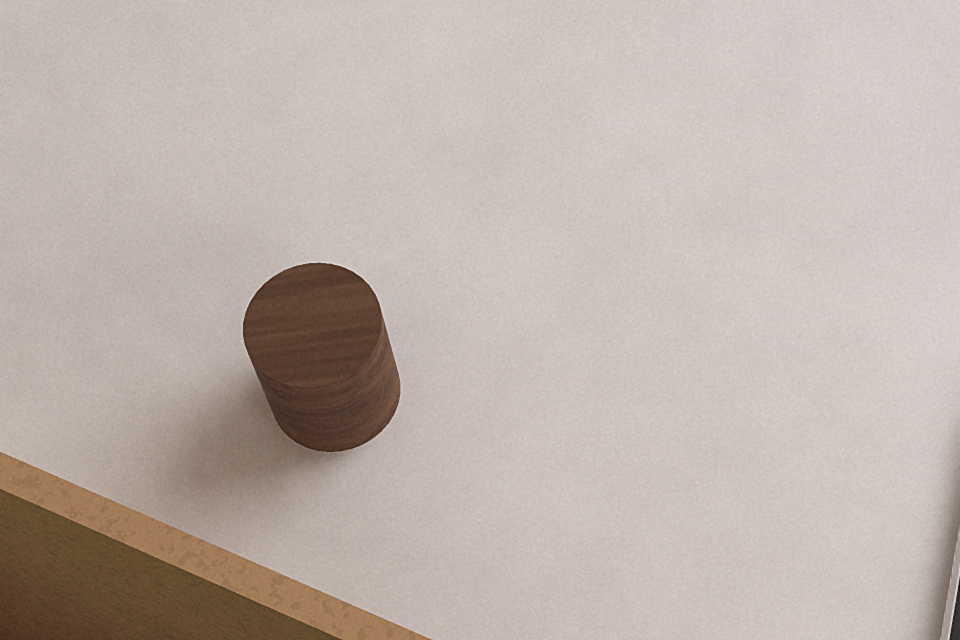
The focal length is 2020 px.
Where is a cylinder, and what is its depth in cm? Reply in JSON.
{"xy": [323, 356], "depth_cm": 56.1}
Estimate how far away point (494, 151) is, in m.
0.640
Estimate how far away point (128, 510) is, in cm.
40.6
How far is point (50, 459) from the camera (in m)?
0.603
